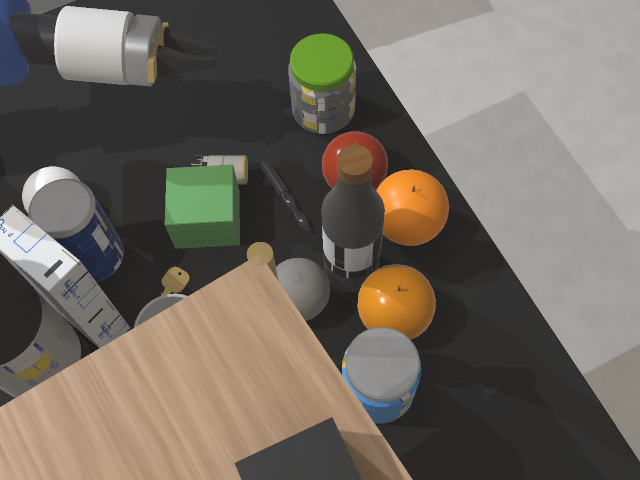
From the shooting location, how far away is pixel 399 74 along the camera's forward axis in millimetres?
2039

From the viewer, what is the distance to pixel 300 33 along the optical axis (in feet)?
3.327

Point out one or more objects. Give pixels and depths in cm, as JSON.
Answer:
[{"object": "bottle", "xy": [352, 222], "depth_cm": 72.4}]

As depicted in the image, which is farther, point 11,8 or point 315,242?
point 315,242

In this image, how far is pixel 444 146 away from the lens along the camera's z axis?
1.946 meters

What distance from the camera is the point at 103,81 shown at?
81.1 cm

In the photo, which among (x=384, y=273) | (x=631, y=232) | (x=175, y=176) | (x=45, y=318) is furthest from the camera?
(x=631, y=232)

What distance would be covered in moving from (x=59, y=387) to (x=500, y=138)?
5.259 feet

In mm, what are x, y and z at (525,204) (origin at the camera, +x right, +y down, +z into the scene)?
(485, -84, 1874)

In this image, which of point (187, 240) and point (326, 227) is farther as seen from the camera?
point (187, 240)

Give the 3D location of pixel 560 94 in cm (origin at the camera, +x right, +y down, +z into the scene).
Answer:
(60.7, -36.7, 200.2)

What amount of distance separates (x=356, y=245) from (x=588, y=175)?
4.301ft

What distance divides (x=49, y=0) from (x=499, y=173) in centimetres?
118.4

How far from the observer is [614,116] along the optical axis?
1971mm

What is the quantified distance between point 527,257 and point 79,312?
50.54 inches

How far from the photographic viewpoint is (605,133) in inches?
76.82

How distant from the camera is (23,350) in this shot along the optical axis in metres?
0.681

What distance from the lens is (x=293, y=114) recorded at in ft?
3.118
